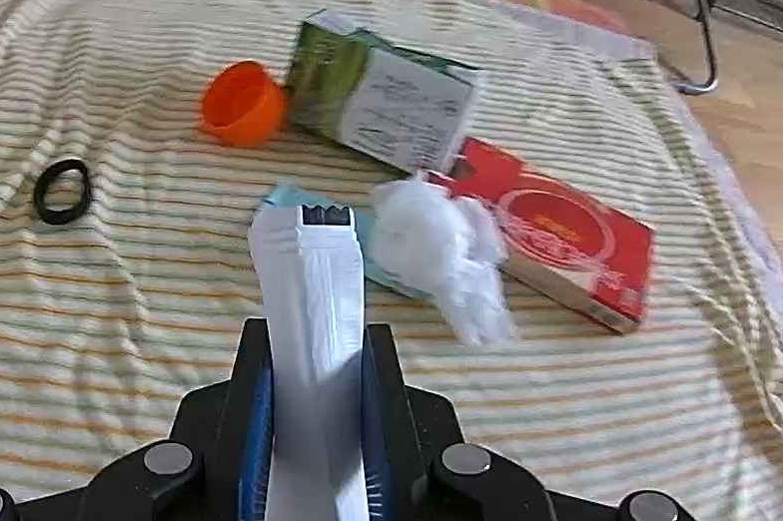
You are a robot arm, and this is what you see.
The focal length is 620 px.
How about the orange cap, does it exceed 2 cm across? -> yes
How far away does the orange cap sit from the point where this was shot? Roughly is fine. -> 33 cm
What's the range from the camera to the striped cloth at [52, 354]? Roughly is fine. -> 24 cm
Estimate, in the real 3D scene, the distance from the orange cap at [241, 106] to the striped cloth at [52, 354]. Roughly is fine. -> 16 cm
